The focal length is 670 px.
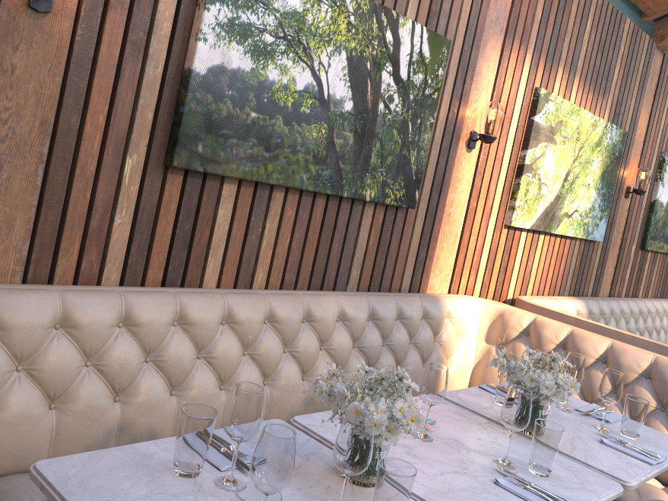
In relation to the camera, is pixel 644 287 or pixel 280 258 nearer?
pixel 280 258

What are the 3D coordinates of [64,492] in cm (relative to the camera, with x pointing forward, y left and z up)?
(151, 58, -52)

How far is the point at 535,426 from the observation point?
2168 millimetres

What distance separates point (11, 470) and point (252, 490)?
4.06 feet

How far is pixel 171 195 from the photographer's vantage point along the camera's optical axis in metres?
2.79

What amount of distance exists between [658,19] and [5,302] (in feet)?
19.6

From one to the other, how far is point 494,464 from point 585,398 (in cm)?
187

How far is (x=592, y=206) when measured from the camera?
18.4ft

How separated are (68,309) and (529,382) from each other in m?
1.65

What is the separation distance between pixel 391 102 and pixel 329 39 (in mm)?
566

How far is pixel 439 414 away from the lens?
8.33 feet

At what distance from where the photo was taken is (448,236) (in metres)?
4.32

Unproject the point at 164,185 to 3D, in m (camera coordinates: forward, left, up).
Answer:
(2.76, 0.70, 0.27)

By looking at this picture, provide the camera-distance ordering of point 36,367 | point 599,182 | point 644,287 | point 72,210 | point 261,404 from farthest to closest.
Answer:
1. point 644,287
2. point 599,182
3. point 72,210
4. point 36,367
5. point 261,404

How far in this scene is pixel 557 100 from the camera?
480 cm

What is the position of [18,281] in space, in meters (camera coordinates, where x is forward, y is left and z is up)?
(2.45, 1.13, -0.11)

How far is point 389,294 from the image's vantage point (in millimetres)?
3799

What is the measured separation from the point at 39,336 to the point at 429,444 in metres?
1.34

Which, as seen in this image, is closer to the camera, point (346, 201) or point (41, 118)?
point (41, 118)

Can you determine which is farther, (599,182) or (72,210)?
(599,182)

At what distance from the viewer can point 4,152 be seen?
7.53ft

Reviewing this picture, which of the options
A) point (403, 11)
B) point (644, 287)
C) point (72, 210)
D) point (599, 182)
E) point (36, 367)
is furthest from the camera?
point (644, 287)

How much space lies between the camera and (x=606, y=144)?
5.54 metres
